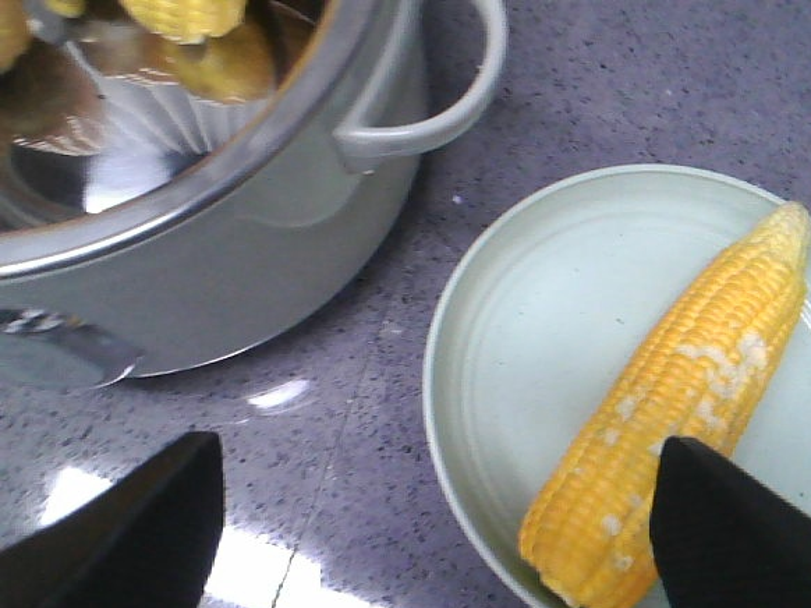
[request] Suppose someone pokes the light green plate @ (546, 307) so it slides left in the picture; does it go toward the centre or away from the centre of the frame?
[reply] toward the centre
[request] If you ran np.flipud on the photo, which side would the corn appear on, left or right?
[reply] right
